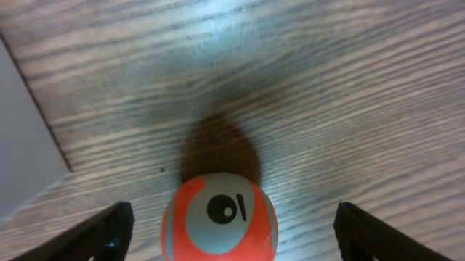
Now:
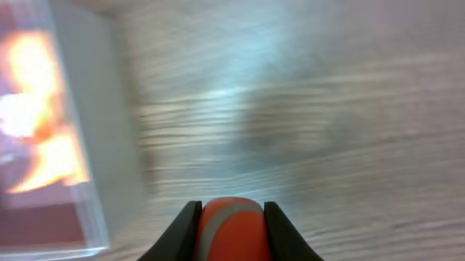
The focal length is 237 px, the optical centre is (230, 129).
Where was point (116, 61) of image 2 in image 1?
out of view
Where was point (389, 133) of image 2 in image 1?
out of view
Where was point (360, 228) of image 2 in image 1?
[442, 166]
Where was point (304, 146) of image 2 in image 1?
[340, 28]
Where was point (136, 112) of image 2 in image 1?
out of view
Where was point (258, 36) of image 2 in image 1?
out of view
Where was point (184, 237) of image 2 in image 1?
on the gripper
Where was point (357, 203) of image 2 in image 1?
[437, 122]
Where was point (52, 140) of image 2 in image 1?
out of view
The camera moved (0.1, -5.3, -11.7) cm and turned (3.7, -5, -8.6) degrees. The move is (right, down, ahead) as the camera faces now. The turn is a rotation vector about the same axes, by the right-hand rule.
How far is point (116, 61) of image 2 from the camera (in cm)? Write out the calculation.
Match in image 1: out of view, so can't triangulate
Estimated depth ≈ 23.4 cm
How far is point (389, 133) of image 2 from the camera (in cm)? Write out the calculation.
Match in image 1: out of view, so can't triangulate
Estimated depth ≈ 22.6 cm
